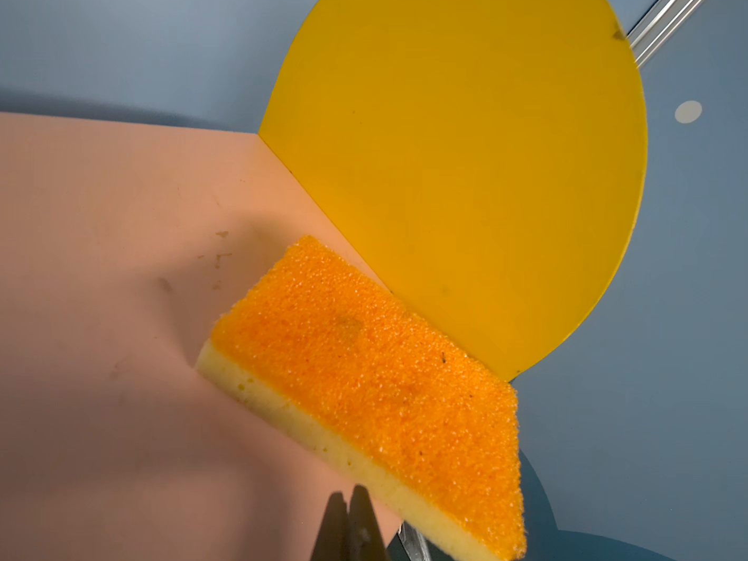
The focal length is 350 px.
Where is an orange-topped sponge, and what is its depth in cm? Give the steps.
Position in the image: (321, 351)
Opposite edges: (245, 296), (521, 498)
Span in the image = √((521 - 245)² + (498 - 296)²) = 342 px
True span ≈ 11.6 cm
Depth = focal length × true span / span in the image = 350 × 11.6 / 342 = 11.9 cm
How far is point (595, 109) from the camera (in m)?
0.126
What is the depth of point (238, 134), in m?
0.211
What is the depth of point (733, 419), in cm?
45.8
